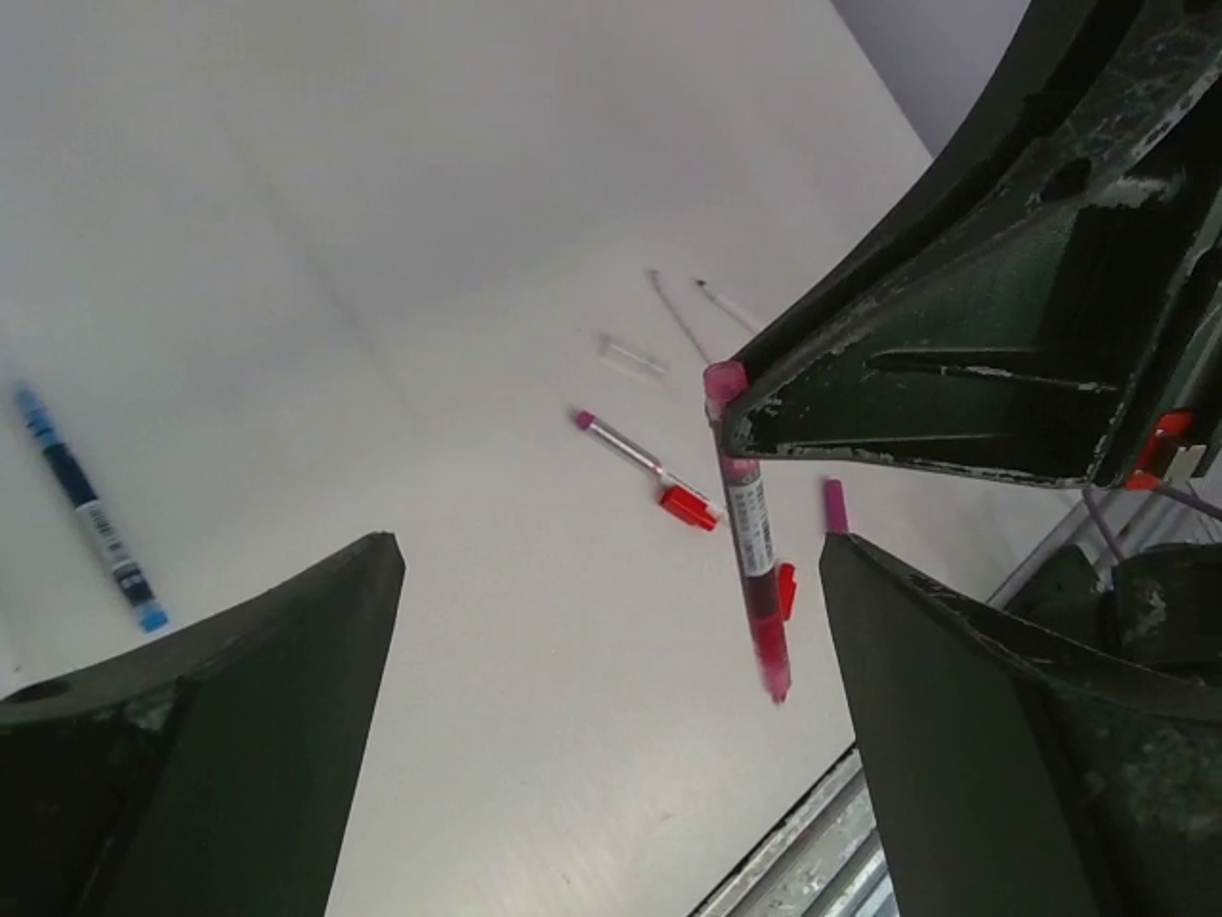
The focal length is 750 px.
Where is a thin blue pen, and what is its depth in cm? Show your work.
Location: (128, 577)
Endpoints: (17, 386), (157, 627)
Size in the image = sqrt((157 - 17)^2 + (627 - 386)^2) = 279 px
True size: about 11.7 cm
Depth = focal length * true size / size in the image = 750 * 11.7 / 279 = 31.5 cm
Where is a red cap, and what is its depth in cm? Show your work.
Location: (676, 501)
Endpoints: (663, 492), (717, 524)
Size in the image = sqrt((717 - 663)^2 + (524 - 492)^2) = 63 px
True size: about 3.8 cm
Depth = focal length * true size / size in the image = 750 * 3.8 / 63 = 45.2 cm
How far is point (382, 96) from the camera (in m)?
0.435
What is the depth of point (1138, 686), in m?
0.076
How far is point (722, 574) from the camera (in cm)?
43.1
